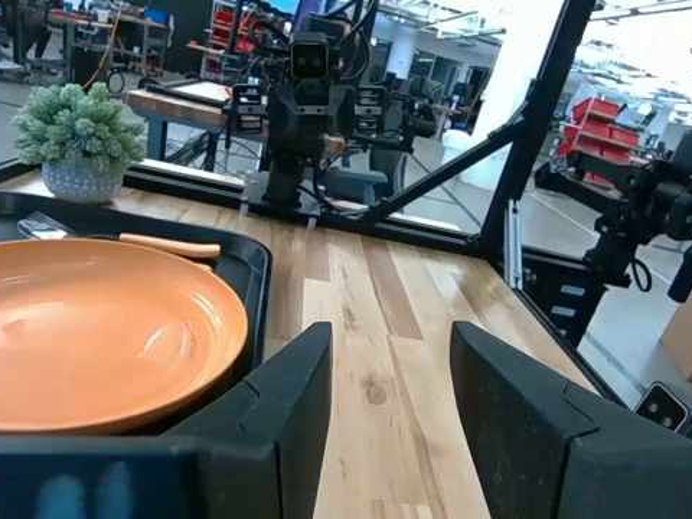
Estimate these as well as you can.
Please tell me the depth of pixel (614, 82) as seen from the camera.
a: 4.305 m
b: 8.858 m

a

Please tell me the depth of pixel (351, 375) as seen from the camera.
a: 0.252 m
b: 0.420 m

b

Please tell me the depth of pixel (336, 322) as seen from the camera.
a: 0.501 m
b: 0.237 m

a

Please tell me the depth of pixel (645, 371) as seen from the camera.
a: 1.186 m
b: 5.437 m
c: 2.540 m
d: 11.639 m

c

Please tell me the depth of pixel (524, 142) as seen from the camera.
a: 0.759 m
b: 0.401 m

a

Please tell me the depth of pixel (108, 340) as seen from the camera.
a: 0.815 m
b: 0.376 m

b

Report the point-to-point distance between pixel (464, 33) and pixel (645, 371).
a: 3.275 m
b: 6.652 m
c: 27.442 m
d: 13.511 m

a

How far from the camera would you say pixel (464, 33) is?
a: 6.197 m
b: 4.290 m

b

